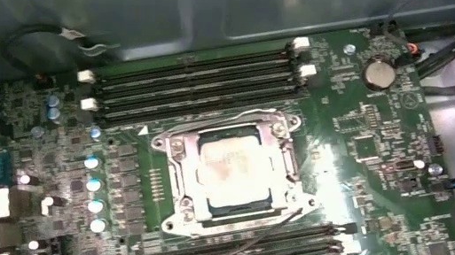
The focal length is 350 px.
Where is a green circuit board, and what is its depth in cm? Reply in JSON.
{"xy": [372, 252], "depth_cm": 22.4}
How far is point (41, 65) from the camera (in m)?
0.236
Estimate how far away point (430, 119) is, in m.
0.243
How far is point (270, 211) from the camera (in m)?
0.225
